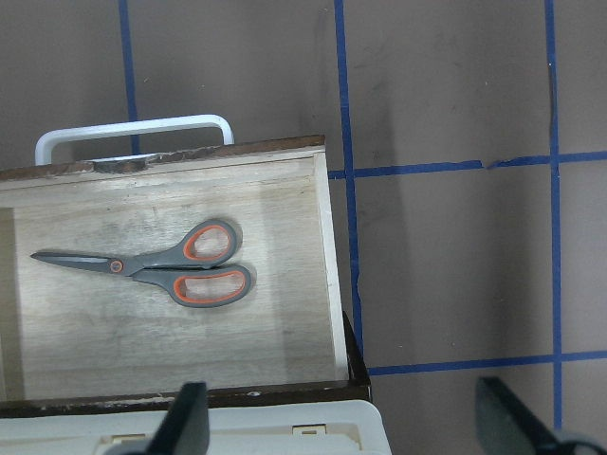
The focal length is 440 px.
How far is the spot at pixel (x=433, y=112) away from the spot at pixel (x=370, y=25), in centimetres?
~12.4 cm
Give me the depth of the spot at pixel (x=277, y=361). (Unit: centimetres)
Approximately 40.6 cm.
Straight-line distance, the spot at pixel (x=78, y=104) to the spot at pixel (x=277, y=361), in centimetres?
Around 37.1 cm, point to point.
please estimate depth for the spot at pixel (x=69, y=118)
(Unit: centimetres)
The depth is 50.8 cm.
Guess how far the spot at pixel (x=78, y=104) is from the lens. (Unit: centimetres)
That's 50.7 cm.
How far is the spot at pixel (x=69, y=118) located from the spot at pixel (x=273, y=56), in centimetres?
The distance is about 24.7 cm.
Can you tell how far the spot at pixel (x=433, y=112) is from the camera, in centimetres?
Maybe 51.0 cm.
